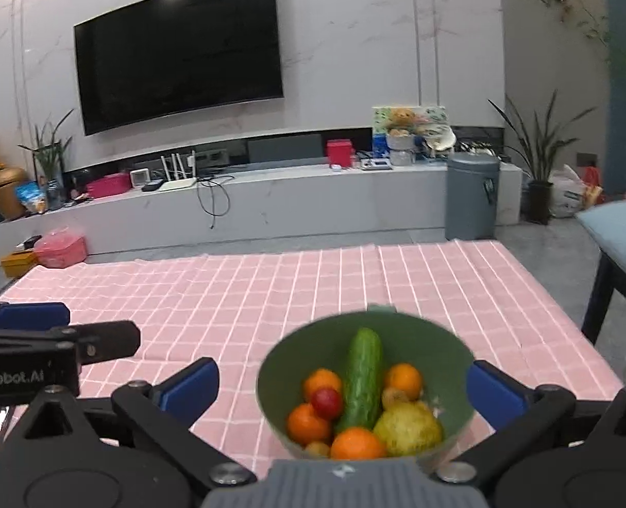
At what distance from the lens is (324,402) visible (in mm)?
323

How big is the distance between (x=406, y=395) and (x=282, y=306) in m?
0.28

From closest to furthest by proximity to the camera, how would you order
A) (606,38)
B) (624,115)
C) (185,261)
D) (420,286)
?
(420,286) → (185,261) → (606,38) → (624,115)

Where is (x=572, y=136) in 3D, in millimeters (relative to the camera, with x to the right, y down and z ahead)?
(1527, -732, 1844)

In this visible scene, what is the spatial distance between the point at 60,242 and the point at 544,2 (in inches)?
120.76

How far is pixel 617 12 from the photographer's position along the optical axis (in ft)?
4.76

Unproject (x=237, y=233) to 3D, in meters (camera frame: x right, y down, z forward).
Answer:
(-0.385, -0.103, 1.933)

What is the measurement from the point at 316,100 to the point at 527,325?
1.72 metres

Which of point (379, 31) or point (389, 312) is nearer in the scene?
point (389, 312)

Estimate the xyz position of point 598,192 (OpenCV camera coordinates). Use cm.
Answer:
(165.1, -38.7, 177.7)

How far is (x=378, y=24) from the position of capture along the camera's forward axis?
1714mm

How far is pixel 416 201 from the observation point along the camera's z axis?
1818 mm

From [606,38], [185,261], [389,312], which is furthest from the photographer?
[606,38]

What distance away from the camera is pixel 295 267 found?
0.70m

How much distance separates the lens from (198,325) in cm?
55.1

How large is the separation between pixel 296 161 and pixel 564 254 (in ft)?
4.77

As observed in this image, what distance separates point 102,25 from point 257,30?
3.048 ft

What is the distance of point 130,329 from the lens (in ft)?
0.58

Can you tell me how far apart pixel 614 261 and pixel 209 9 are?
198.0 cm

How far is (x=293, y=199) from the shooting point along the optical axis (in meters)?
1.86

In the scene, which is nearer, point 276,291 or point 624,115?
point 276,291

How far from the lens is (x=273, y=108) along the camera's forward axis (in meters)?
1.93
